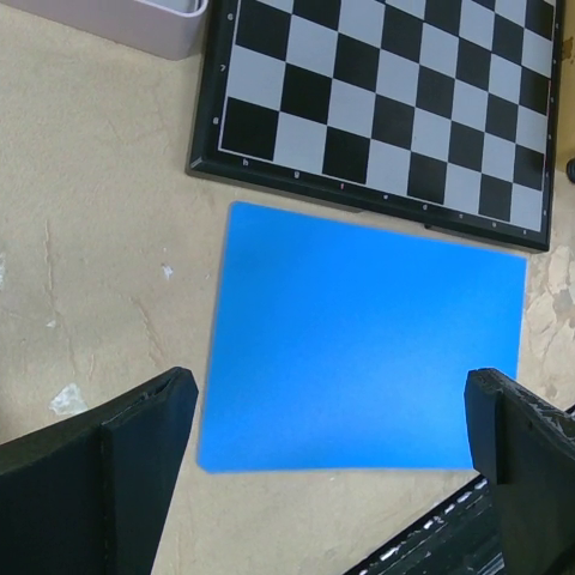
Question: The blue sheet width? Give it in centimeters. Tell me briefly.
Answer: Maybe 15.7 cm.

Question: Not the pixel distance, the real one: how far is the board near (379, 102) from the blue sheet near (364, 312)? Give it in centimeters. Tell me briefly.
Answer: It comes to 14.0 cm.

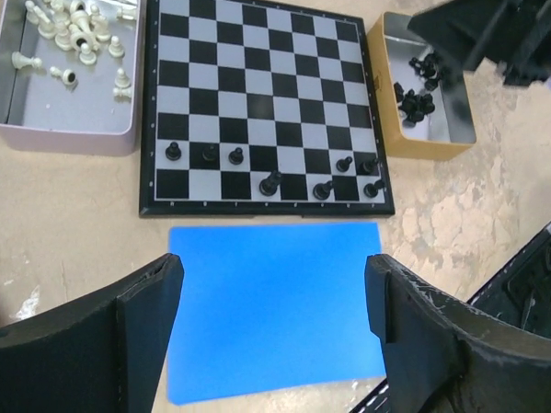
Question: The board near (259, 86) width? Give it in centimeters. Tell me briefly.
Answer: Maybe 27.6 cm.

Question: Not the pixel distance, the real one: how far is the board near (259, 86) from the blue sheet near (269, 334)? Give it in centimeters. Tell me briefly.
Answer: It comes to 27.1 cm.

